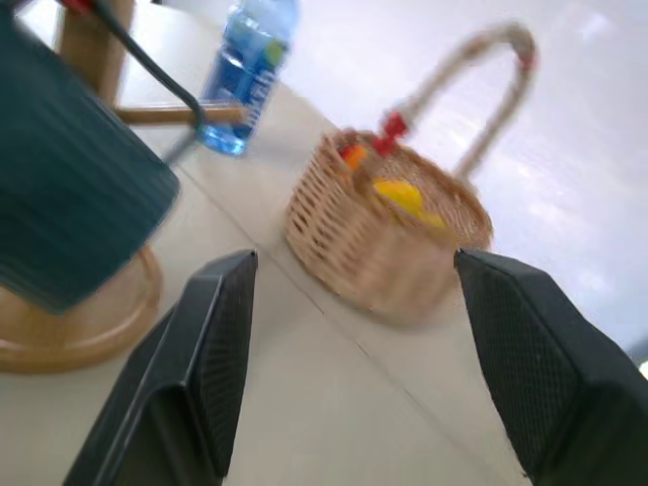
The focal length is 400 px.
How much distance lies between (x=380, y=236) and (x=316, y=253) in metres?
0.06

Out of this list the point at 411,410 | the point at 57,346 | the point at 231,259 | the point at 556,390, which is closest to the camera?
the point at 556,390

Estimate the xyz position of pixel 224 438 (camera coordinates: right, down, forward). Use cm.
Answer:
(-1.6, 3.4, 6.9)

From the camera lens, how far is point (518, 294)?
72 millimetres

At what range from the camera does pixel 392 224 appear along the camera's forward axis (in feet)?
1.00

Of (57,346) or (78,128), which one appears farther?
(57,346)

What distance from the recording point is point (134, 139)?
0.15 metres

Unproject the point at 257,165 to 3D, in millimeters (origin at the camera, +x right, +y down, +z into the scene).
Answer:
(-70, -88, 456)

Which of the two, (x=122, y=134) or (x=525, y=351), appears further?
(x=122, y=134)

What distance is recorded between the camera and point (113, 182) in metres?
0.15

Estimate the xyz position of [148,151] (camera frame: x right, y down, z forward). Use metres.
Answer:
(-0.069, -0.037, 0.161)

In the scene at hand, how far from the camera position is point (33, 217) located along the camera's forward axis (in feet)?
0.43

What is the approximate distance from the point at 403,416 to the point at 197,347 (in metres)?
0.29

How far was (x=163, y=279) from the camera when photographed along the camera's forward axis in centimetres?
27.2

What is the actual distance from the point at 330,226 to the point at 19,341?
8.60 inches

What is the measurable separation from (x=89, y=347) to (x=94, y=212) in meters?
0.10

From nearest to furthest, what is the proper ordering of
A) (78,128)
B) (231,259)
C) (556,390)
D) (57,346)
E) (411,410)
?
(556,390) → (231,259) → (78,128) → (57,346) → (411,410)

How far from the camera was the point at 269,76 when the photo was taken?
398 millimetres

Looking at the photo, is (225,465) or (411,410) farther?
(411,410)

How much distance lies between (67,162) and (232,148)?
315 millimetres

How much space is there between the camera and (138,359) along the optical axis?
0.06 metres

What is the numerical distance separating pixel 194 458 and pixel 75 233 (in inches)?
4.27

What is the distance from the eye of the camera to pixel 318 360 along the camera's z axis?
0.30 meters
